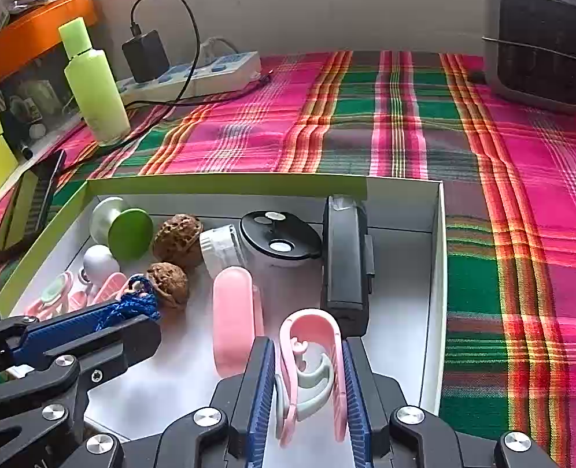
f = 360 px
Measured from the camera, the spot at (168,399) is 14 cm away.
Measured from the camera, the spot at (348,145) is 25 cm away.
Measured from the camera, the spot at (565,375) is 11 cm away.
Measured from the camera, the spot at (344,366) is 11 cm away.
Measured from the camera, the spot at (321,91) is 34 cm away.
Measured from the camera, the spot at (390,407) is 8 cm away.
